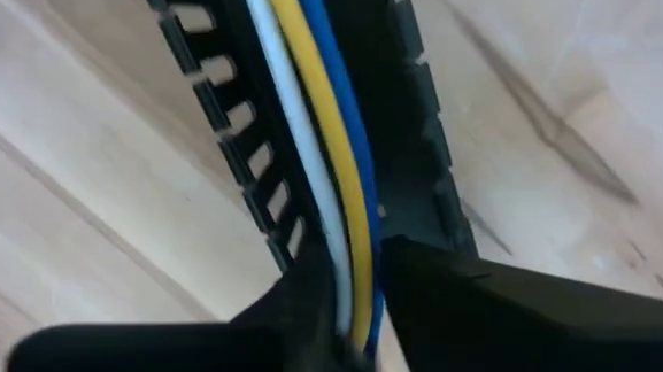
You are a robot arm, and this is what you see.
The distance between the lens and the point at 124,150 is 14.0 cm.
From where the picture was taken, the point at 436,88 is about 12.4 cm away.
Looking at the point at 47,78 and the point at 363,299, the one further back is the point at 47,78.
The estimated depth of the point at 207,21 from the camera is 12.0 cm.
